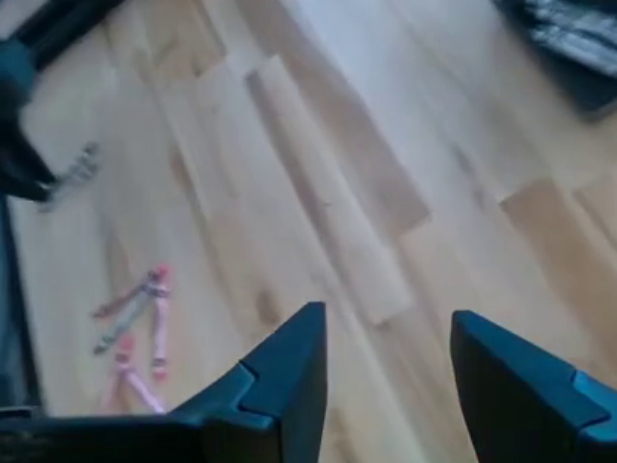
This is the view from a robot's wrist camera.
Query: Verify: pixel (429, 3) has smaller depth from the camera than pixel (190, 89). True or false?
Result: true
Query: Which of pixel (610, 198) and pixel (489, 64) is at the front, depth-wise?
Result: The nearer one is pixel (610, 198).
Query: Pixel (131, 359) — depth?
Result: Maybe 17.8 inches.
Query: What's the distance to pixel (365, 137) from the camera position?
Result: Approximately 16.0 inches.
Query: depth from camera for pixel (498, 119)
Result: 14.0 inches from the camera.
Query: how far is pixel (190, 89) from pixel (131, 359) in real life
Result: Estimated: 10.7 inches.
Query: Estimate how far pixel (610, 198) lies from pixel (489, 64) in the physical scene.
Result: ~5.5 inches
